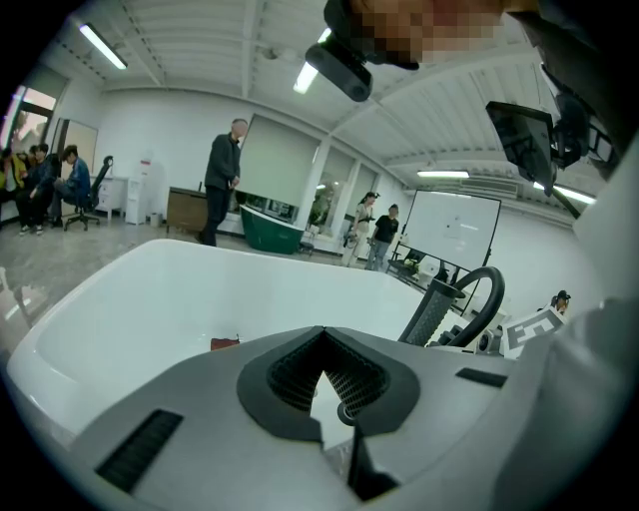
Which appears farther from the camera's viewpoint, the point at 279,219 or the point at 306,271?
the point at 279,219

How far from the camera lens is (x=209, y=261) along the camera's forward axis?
52.5cm

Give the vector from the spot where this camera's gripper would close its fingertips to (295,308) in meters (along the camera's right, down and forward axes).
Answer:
(-0.138, 0.221, 0.607)

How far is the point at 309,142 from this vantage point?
2.79m

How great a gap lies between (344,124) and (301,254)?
8.692ft

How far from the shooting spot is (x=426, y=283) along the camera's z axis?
2.89 m

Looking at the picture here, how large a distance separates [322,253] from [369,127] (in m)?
2.94

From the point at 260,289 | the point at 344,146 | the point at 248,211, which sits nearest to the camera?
the point at 260,289

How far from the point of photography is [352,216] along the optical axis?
12.491ft

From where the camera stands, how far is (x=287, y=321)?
2.345ft

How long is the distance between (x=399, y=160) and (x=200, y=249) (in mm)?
4024

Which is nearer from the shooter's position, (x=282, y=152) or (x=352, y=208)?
(x=282, y=152)

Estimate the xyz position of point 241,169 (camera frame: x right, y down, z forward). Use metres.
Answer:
(-1.527, -1.618, 2.460)

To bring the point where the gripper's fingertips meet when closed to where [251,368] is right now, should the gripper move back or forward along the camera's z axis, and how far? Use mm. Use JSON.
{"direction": "back", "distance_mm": 41}

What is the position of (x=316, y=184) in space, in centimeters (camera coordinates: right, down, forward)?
(-11.5, -152.4, 311.6)

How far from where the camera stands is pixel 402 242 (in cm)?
203.5

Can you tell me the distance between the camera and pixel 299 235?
8.805ft

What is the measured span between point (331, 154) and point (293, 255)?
2430 millimetres

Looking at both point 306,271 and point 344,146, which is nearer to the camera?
point 306,271

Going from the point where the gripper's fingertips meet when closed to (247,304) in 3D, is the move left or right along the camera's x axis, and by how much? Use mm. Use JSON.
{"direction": "left", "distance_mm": 339}

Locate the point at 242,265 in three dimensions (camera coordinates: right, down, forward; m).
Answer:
(-0.333, 0.051, 0.591)

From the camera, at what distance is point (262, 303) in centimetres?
64.5

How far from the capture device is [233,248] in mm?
2171

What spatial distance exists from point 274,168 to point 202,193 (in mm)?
1468

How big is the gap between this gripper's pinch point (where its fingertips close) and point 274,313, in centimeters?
66.1

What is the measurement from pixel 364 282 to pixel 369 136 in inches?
127.23

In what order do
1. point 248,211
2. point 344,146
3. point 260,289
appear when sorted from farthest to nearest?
point 344,146 → point 248,211 → point 260,289
